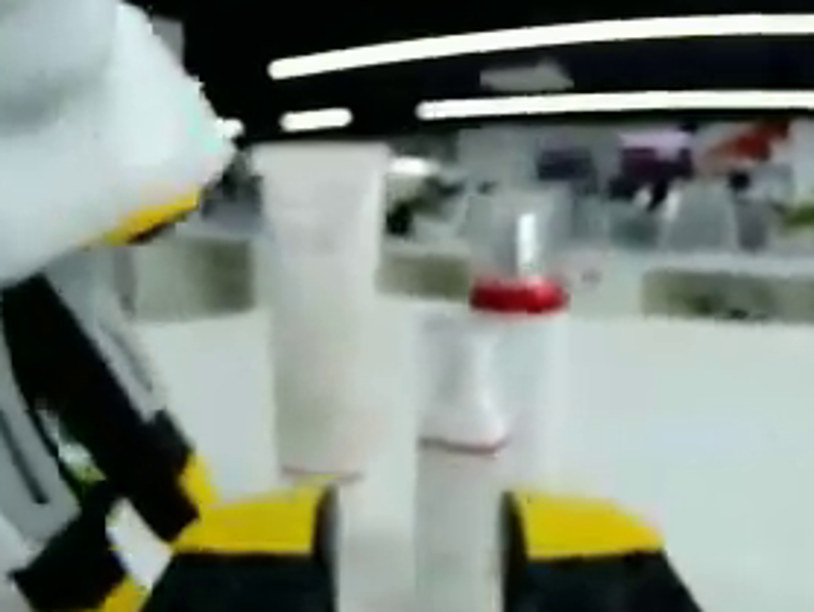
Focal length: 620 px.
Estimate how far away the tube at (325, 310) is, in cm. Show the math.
Physical size ≈ 5.0 cm
Edge pixels: (272, 313), (380, 308)
Size in the image = √((380 − 272)² + (313 − 308)²) = 108 px
Distance from the camera = focal length × physical size / size in the image = 620 × 5.0 / 108 = 28.7 cm
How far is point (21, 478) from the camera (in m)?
0.114
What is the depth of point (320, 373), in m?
0.272
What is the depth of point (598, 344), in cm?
77.3
